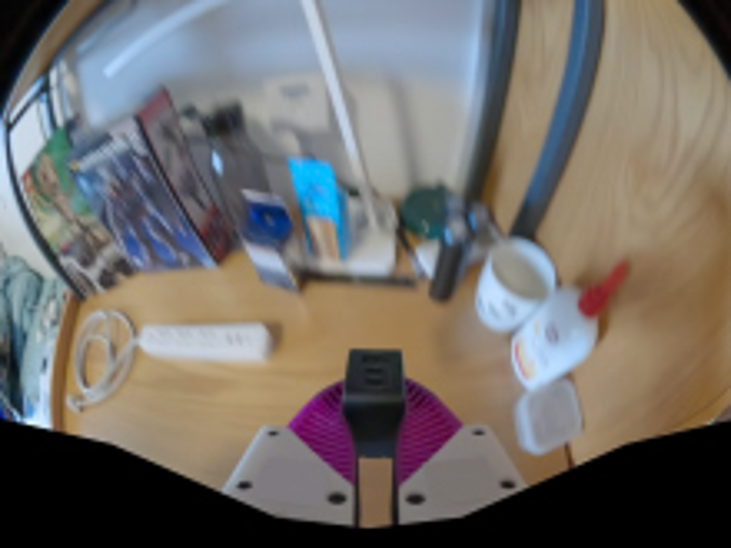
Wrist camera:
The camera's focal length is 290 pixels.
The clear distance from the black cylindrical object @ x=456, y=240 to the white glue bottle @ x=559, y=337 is 9.7 centimetres.
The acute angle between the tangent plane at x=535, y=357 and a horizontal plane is 90°.
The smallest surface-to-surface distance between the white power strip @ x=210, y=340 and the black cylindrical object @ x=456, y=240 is 21.4 centimetres.
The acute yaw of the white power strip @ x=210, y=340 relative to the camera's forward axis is 88°.
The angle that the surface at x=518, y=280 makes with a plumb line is 80°.
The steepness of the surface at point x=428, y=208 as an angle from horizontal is 3°.
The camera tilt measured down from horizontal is 55°.
